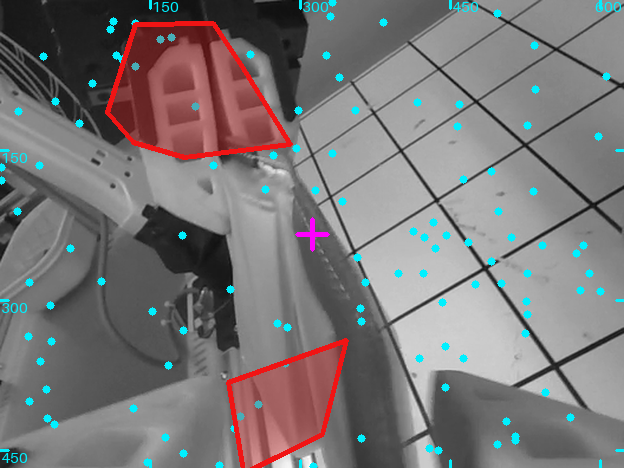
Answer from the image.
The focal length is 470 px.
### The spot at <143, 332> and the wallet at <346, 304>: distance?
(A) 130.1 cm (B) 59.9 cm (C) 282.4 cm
(B)

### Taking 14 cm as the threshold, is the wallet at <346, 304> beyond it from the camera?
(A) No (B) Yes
(A)

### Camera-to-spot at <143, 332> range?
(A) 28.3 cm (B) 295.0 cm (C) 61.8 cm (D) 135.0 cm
(C)

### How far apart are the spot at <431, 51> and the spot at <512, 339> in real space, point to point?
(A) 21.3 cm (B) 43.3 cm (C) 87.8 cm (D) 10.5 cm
(B)

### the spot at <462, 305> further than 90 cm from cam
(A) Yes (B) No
(B)

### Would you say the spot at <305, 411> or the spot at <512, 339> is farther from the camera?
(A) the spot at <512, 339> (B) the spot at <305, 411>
(A)

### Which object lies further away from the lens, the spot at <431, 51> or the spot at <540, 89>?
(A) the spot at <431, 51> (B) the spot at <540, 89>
(A)

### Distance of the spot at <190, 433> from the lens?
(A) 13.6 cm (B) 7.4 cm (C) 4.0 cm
(B)

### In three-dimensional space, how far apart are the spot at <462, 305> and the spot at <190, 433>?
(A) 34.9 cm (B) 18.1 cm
(A)

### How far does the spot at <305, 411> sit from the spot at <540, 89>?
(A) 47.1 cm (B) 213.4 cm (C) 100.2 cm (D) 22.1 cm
(A)

